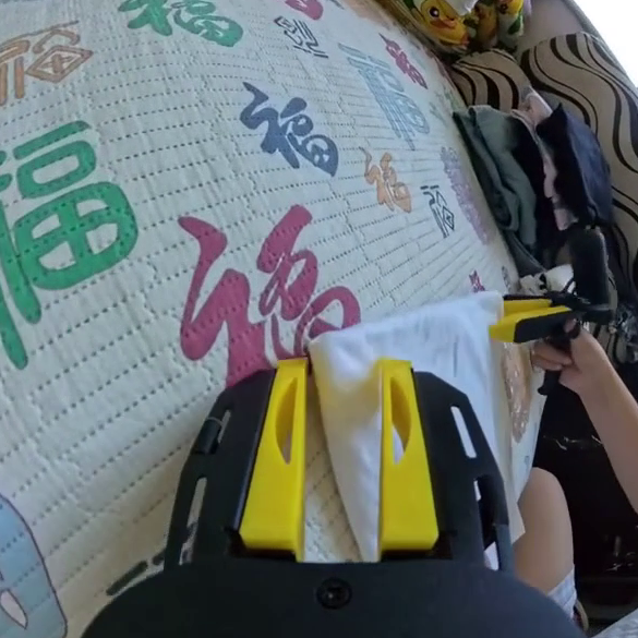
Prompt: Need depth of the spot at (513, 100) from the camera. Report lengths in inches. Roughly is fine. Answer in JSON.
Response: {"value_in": 22}

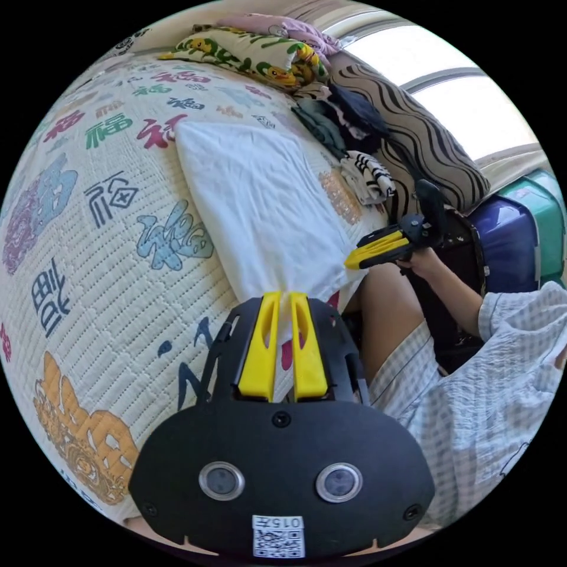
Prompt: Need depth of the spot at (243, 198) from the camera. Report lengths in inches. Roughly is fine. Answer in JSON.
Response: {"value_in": 7}

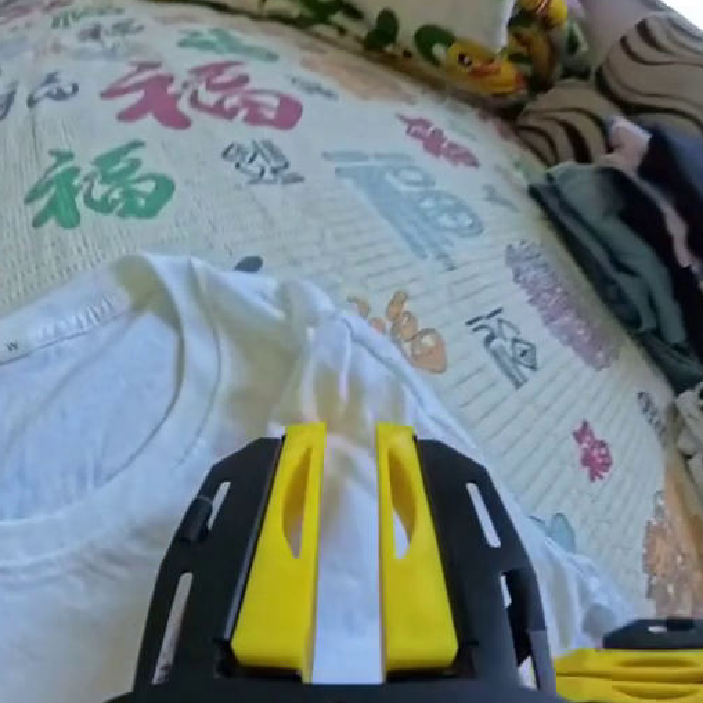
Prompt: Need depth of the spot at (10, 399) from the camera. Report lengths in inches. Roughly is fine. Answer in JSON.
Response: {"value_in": 5}

